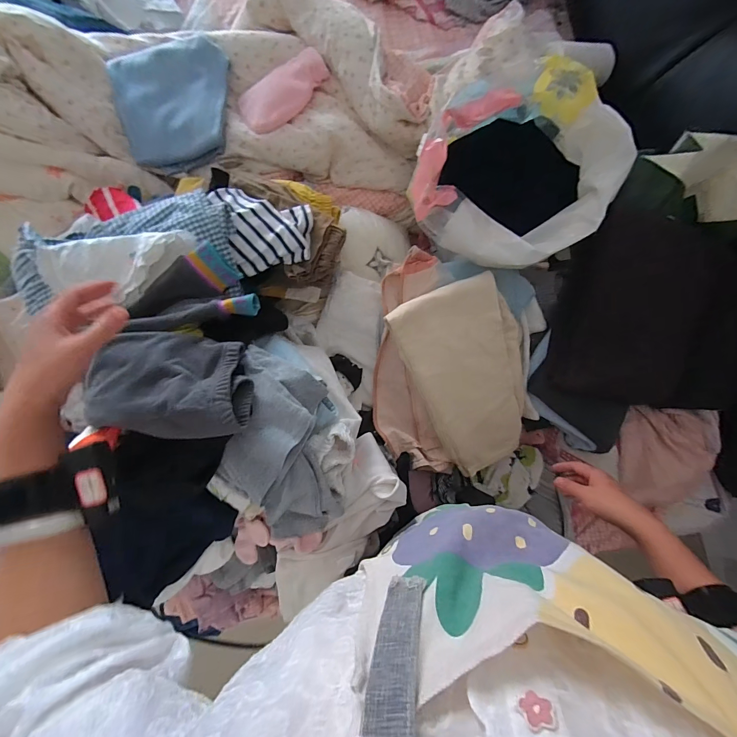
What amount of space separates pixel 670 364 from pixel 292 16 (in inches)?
38.08

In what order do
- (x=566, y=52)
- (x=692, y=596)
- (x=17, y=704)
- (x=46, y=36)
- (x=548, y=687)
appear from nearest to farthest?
(x=548, y=687) < (x=17, y=704) < (x=692, y=596) < (x=46, y=36) < (x=566, y=52)

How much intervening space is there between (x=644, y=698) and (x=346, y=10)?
979 mm

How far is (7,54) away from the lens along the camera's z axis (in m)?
0.575

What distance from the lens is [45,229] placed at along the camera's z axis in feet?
2.269

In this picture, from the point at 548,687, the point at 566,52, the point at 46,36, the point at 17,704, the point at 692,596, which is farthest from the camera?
the point at 566,52

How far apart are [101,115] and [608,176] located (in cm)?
85.6

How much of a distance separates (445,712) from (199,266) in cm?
55.8

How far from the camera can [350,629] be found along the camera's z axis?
8.63 inches

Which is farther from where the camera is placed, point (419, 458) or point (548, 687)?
point (419, 458)

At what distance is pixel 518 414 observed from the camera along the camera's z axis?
25.56 inches

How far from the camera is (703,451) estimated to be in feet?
2.175

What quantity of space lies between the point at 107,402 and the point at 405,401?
1.480 feet

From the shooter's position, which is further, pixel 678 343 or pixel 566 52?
pixel 566 52

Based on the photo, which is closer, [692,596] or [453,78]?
[692,596]

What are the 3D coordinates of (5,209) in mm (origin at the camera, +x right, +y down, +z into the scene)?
(-686, -300, 662)

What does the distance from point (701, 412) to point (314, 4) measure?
106.9 cm

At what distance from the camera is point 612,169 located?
516 mm

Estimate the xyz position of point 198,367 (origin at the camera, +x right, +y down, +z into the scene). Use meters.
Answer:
(-0.232, -0.002, 0.477)

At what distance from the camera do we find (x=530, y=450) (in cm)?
76.6

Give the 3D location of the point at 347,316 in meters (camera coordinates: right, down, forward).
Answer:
(-0.040, -0.099, 0.664)

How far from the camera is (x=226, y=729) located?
19.8cm

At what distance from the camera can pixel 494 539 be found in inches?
11.93
